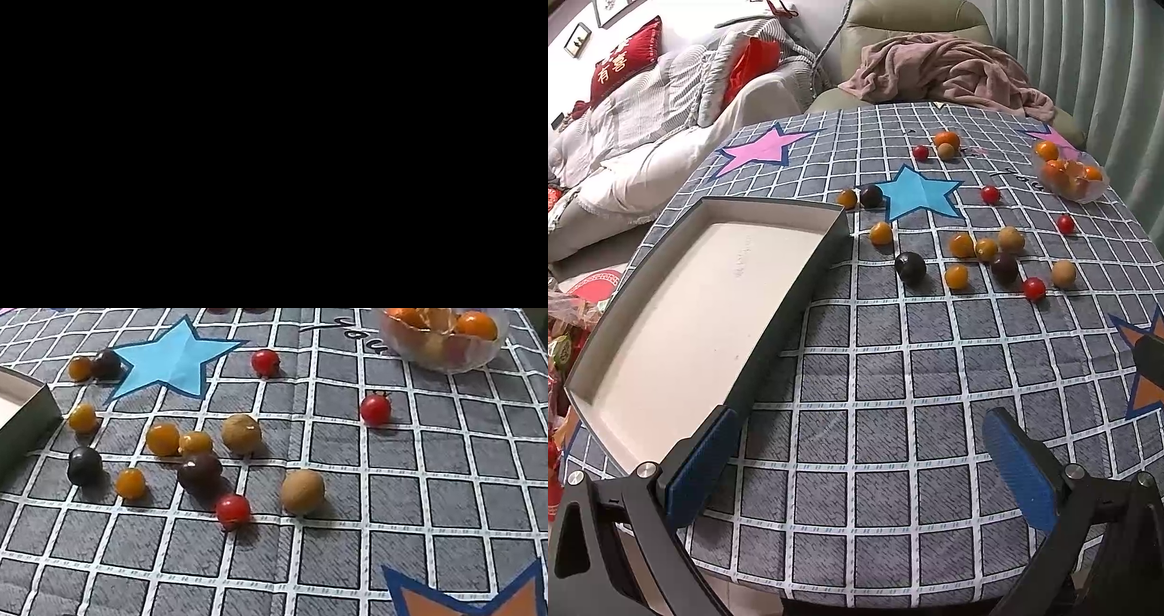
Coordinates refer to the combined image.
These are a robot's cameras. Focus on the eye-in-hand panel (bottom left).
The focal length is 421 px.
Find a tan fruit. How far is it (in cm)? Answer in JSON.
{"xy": [303, 491], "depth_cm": 23.6}
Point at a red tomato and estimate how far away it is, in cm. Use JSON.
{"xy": [233, 510], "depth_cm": 23.7}
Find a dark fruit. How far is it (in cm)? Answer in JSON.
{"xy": [199, 471], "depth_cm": 24.8}
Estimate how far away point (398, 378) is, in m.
0.319
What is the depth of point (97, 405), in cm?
31.6
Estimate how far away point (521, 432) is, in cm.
28.2
